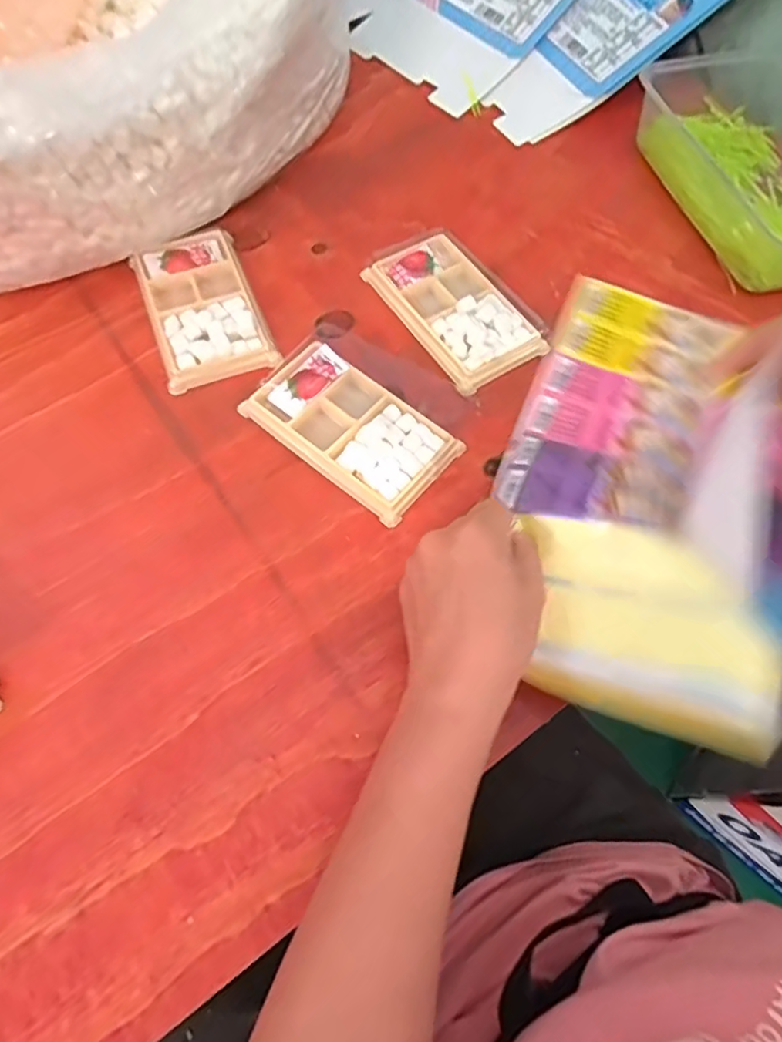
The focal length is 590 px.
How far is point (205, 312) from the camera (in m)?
0.431
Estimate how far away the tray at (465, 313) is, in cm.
44.6
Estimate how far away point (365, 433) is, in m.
0.394
